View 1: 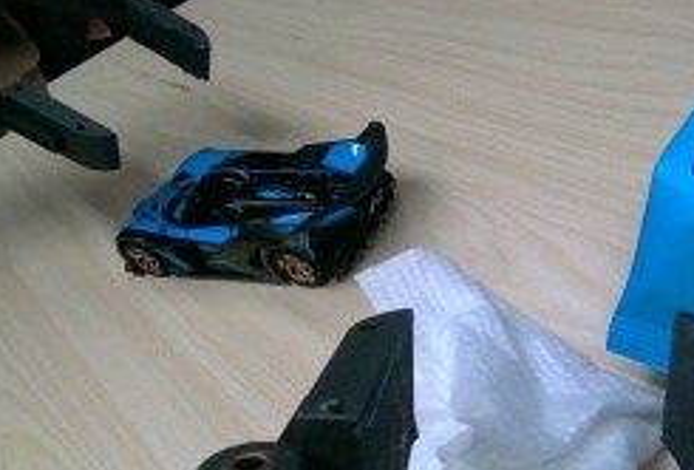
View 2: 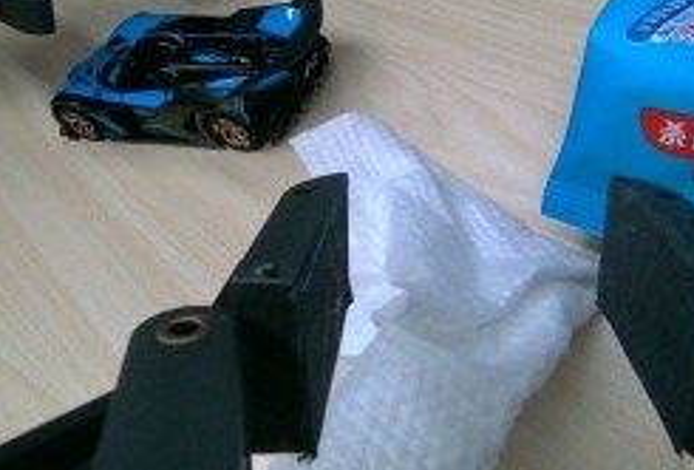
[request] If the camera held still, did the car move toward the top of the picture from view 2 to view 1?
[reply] no
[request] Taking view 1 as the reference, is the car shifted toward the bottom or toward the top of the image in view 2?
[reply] toward the top
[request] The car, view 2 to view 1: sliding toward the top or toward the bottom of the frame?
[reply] toward the bottom
